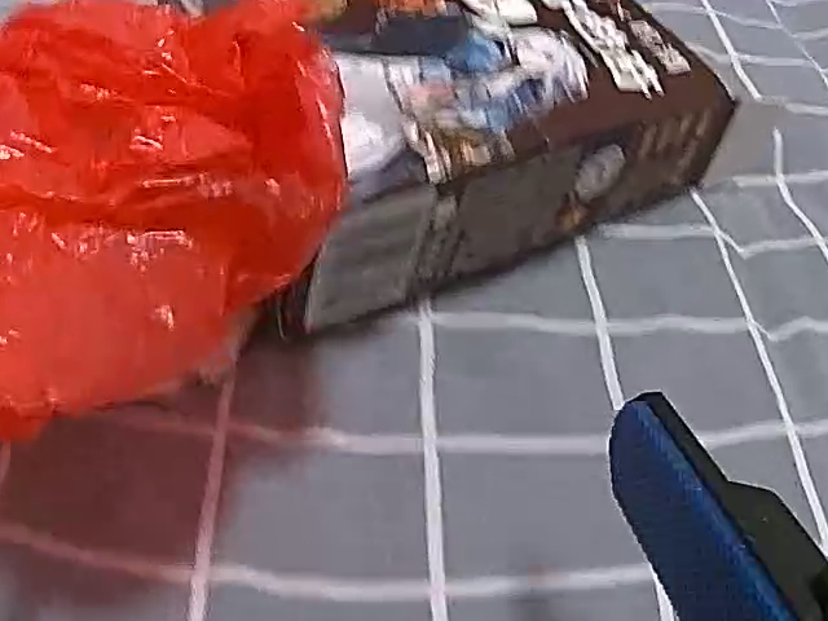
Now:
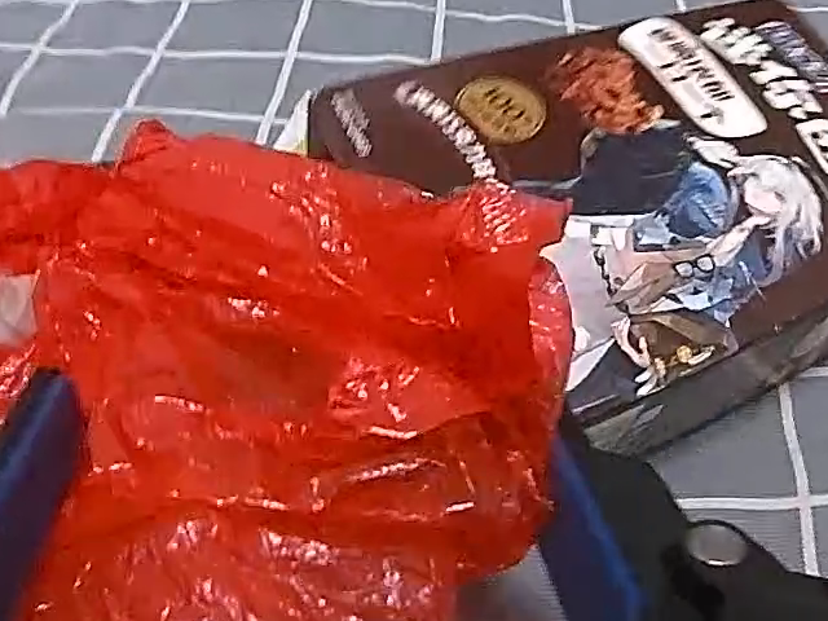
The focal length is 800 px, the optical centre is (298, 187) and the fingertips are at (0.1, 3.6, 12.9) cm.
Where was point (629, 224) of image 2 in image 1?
[415, 64]
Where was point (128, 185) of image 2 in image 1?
[14, 27]
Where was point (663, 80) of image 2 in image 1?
out of view
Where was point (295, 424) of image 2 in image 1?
[109, 159]
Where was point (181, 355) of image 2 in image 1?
[33, 118]
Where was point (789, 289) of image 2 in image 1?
[559, 118]
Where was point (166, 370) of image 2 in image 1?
[17, 122]
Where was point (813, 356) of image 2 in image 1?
[604, 208]
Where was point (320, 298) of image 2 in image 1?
[144, 78]
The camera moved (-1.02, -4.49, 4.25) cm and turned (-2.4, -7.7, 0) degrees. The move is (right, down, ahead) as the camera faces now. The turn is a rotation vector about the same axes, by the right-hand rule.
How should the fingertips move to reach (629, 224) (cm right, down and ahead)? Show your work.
Same point in image 1: (415, 64)
Lens distortion: significant, but it mostly cancels in the depth
Corrected for the turn = (415, 64) rotated by (2.4, 7.7, 0) degrees = (529, 25)
Shift in y = 25 - 224 = -199 px
Pixels from centre = 25 - 187 = -162 px
Depth = (focal length × move down - pixels from centre × move ahead) / shift = (800 × (-4.49) - (-162) × 4.25) / (-199) = (-3592 - (-688.5)) / (-199) = -2903.5 / (-199) = 14.6 cm
Right of the camera ≈ 6.4 cm
Down from the camera ≈ 0.7 cm
From the fingertips = (right, down, depth) - fingertips = (6.4, 0.7, 14.6) - (0.1, 3.6, 12.9) = (6.3, -2.9, 1.7) cm
Would the fingertips close on that exact spot? no
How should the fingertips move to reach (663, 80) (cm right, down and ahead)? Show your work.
Same point in image 1: out of view, so can't triangulate
Depth by eye ≈ 17.3 cm
Right of the camera ≈ 8.6 cm
Down from the camera ≈ -2.5 cm
From the fingertips = (right, down, depth) - fingertips = (8.6, -2.5, 17.3) - (0.1, 3.6, 12.9) = (8.5, -6.1, 4.4) cm
Would the fingertips close on that exact spot? no
